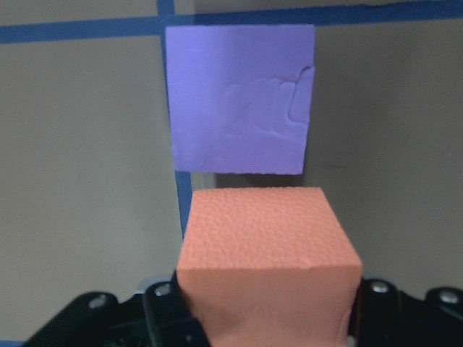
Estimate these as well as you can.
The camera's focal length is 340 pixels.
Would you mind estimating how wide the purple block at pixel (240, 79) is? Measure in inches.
2.3
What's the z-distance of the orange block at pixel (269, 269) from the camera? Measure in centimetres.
10.5
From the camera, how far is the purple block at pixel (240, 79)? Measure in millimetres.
138
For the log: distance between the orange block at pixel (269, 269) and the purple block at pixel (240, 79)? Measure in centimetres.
7.6
